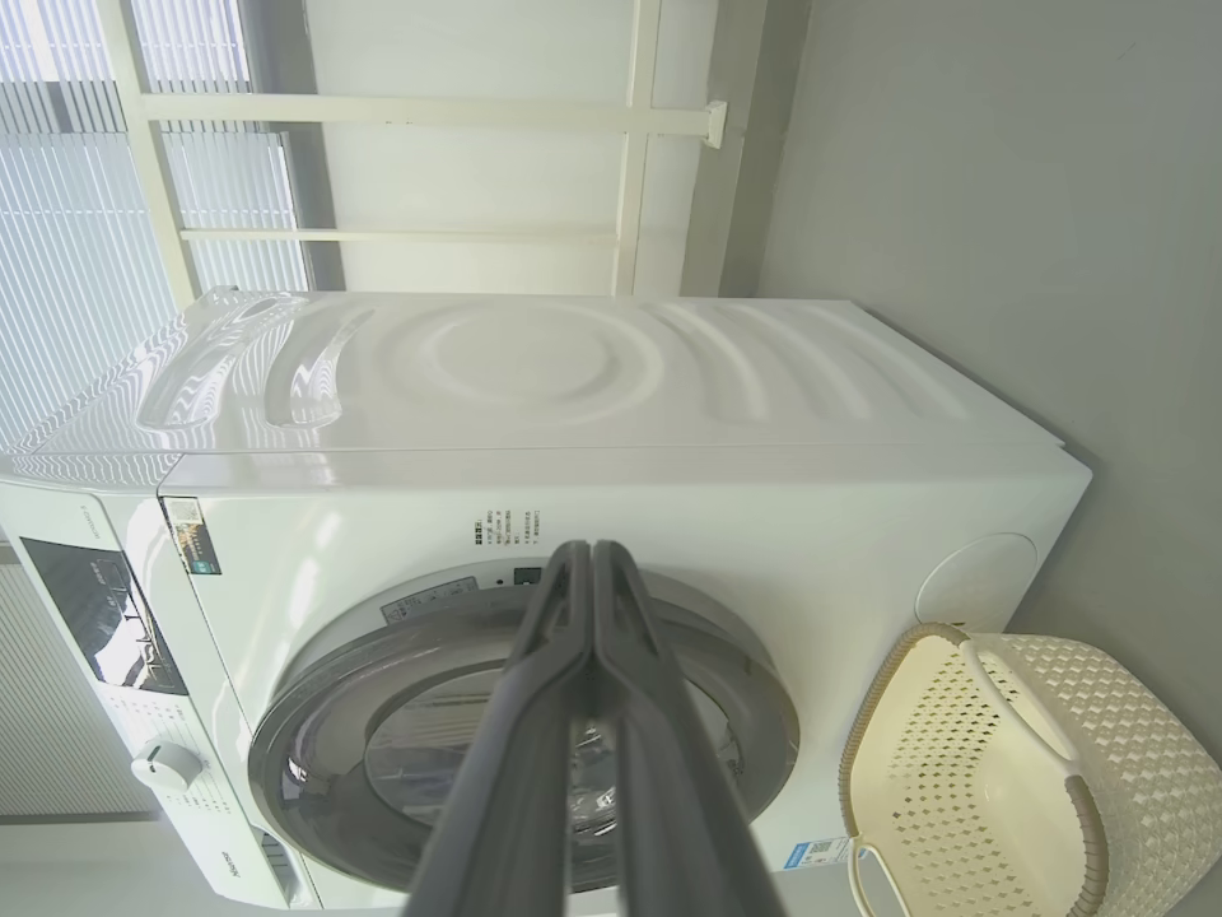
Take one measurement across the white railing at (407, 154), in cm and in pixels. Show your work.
True span ≈ 94.7 cm
Edge pixels: (131, 154), (647, 154)
Apparent span = 647 - 131 = 516 px
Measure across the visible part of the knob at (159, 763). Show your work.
True span ≈ 5.7 cm
Edge pixels: (137, 752), (192, 780)
Apparent span = sqrt((192 - 137)^2 + (780 - 752)^2) = 62 px
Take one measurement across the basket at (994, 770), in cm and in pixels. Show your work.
True span ≈ 31.0 cm
Edge pixels: (842, 770), (1218, 770)
Apparent span = 1218 - 842 = 376 px
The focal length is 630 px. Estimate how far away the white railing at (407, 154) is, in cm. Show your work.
Distance = focal length * true span / apparent span = 630 * 94.7 / 516 = 115.6 cm
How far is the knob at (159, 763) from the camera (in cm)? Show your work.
Distance = focal length * true span / apparent span = 630 * 5.7 / 62 = 57.9 cm
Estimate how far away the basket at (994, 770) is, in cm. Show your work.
Distance = focal length * true span / apparent span = 630 * 31.0 / 376 = 51.9 cm
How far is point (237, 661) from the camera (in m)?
0.508
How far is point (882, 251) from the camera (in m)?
0.807
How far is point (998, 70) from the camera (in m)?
0.596
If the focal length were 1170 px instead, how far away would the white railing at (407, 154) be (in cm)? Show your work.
Distance = focal length * true span / apparent span = 1170 * 94.7 / 516 = 214.7 cm
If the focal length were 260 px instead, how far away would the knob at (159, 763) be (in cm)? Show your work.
Distance = focal length * true span / apparent span = 260 * 5.7 / 62 = 23.9 cm
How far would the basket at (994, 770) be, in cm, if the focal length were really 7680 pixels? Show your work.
Distance = focal length * true span / apparent span = 7680 * 31.0 / 376 = 633.2 cm
